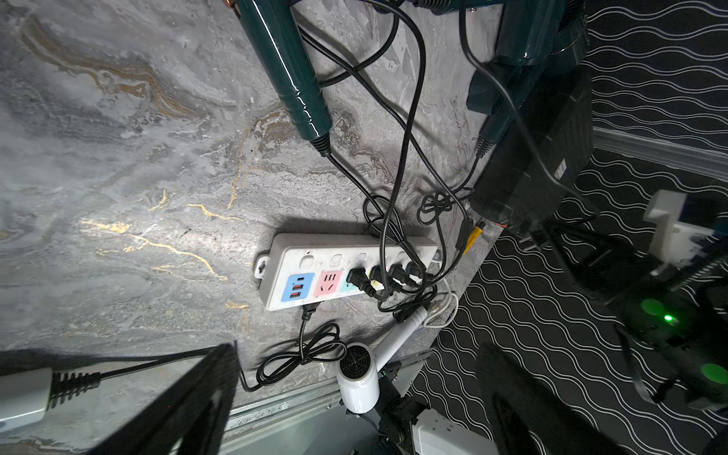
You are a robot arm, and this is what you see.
1. To keep clear of the dark teal blow dryer at (291,78), should the operator jog the gripper to the left or right, as seen in the camera image?
right
2. Relative to the dark teal blow dryer at (291,78), does the white power strip at (315,253) belong to the background or the foreground of the shot?
the background
3. Trimming the image from the bottom edge upward, which of the dark teal blow dryer at (291,78) or the white power strip at (315,253) stays visible longer?
the dark teal blow dryer
4. If the camera faces along -z, as in OpenGL, which would have the larger z coordinate, the dark teal blow dryer at (291,78) or the white power strip at (315,253)?
the dark teal blow dryer
